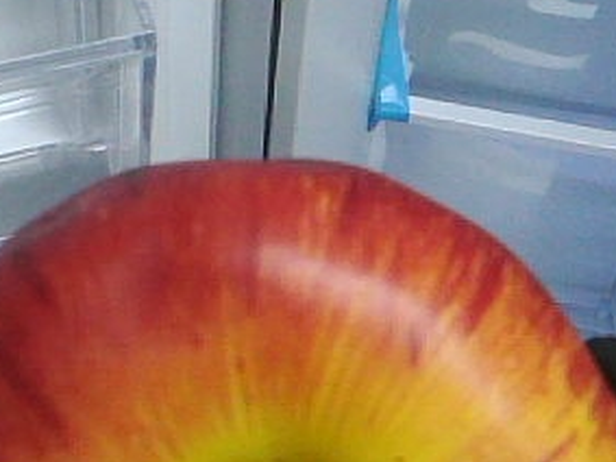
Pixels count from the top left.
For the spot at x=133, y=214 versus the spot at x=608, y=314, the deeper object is the spot at x=608, y=314.
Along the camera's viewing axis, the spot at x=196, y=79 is 36 centimetres out.
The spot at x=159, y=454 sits 9 centimetres from the camera.
